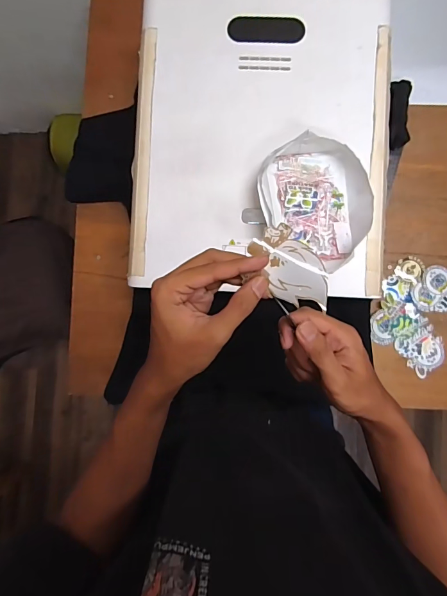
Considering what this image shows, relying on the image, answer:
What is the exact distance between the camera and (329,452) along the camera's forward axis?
0.441 meters

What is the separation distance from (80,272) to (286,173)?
1.465 feet

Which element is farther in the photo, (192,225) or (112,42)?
(112,42)

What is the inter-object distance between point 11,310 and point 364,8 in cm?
103.7

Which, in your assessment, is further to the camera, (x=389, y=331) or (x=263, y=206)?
(x=389, y=331)

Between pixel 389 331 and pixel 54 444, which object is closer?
pixel 389 331

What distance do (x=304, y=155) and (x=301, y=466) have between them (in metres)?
0.441

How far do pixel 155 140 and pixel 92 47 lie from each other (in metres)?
0.385

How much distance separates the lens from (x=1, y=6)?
1561 millimetres

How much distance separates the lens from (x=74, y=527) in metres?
0.356

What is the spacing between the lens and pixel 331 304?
0.649 metres

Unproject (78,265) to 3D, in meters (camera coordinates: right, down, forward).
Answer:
(-0.295, -0.067, 0.727)

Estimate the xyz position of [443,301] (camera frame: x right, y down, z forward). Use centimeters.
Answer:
(43.5, 0.7, 72.8)

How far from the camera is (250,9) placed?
22.73 inches

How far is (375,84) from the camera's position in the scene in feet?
1.879

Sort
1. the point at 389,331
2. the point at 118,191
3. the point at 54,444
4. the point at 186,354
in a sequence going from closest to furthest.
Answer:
1. the point at 186,354
2. the point at 389,331
3. the point at 118,191
4. the point at 54,444

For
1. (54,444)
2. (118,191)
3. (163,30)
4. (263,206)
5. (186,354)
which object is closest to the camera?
(186,354)

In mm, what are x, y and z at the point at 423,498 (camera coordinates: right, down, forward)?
(199, 199, 368)

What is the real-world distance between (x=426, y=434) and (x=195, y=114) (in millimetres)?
1490

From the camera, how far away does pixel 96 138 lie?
764 millimetres

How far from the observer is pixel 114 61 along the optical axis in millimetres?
766

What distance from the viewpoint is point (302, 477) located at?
0.384m

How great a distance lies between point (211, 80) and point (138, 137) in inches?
5.85
